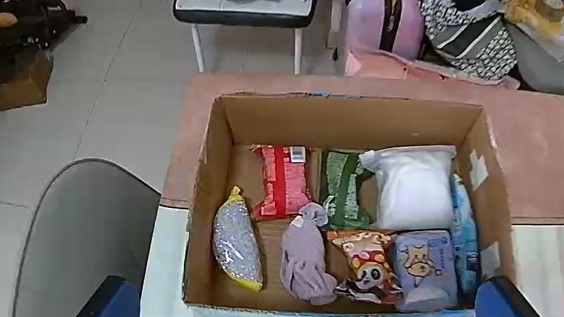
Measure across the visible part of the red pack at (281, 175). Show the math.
True span ≈ 9.5 cm
Opposite edges: (281, 146), (283, 217)
Span in pixels = √((283 - 281)² + (217 - 146)²) = 71 px
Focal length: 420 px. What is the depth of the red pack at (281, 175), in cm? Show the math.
Distance from the camera = focal length · true span / span in pixels = 420 · 9.5 / 71 = 56.2 cm
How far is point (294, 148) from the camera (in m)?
0.556
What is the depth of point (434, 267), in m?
0.472
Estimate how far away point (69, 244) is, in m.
0.438
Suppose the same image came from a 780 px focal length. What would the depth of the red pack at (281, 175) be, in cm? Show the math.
Distance from the camera = focal length · true span / span in pixels = 780 · 9.5 / 71 = 104.4 cm
